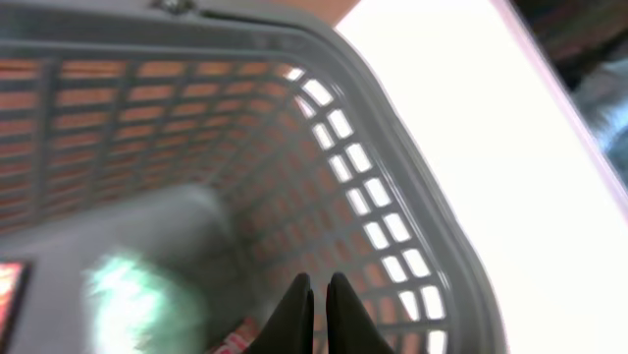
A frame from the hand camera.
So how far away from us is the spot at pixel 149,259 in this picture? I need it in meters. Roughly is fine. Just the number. 0.33
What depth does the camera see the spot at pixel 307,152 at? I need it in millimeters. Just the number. 313
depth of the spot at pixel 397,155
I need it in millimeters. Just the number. 263
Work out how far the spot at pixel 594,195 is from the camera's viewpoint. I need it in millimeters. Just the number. 411
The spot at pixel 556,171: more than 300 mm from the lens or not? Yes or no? Yes
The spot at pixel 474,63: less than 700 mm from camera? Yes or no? Yes
